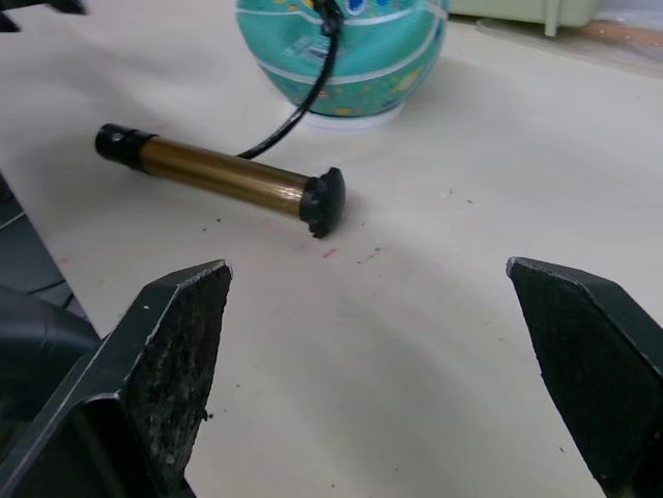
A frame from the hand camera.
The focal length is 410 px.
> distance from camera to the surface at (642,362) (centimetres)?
About 6.0 cm from the camera.
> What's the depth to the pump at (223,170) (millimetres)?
Somewhere near 278 mm.
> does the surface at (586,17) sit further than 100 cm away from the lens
No
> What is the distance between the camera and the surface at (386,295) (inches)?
The depth is 9.5 in.
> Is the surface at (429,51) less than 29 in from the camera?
Yes
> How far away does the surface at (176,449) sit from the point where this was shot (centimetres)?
That's 6.8 cm.
